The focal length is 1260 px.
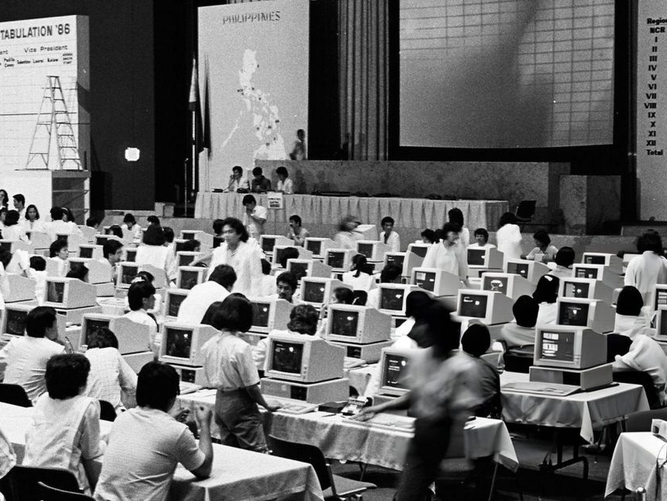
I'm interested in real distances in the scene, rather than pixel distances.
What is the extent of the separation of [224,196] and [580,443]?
41.7ft

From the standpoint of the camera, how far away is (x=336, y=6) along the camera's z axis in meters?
23.4

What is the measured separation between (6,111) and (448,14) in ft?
30.9

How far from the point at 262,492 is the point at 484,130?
16014 mm

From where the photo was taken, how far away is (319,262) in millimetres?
12391

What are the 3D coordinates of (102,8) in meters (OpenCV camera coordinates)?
(-4.42, -4.63, 24.21)

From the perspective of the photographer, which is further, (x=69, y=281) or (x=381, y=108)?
(x=381, y=108)

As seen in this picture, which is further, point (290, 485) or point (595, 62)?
point (595, 62)

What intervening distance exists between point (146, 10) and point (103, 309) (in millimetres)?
12893

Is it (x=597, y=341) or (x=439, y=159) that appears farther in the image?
(x=439, y=159)

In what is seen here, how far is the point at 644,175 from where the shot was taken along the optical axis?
20172 millimetres

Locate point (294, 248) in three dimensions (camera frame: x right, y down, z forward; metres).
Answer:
(-0.43, -0.03, 13.68)

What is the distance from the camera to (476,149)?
2133 cm

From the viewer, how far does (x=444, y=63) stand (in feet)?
71.0

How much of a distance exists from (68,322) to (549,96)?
1144cm

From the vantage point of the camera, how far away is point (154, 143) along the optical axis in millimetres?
23494

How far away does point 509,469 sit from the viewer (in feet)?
25.0

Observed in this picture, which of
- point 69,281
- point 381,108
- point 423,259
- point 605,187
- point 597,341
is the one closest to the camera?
point 597,341

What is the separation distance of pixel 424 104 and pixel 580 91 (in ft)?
9.39

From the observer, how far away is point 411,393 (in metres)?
5.47

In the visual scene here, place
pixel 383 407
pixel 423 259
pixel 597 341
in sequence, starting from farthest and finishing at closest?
pixel 423 259
pixel 597 341
pixel 383 407

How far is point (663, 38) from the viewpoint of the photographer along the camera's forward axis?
19750mm

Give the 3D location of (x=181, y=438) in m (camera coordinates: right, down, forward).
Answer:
(-0.67, 0.83, 5.54)
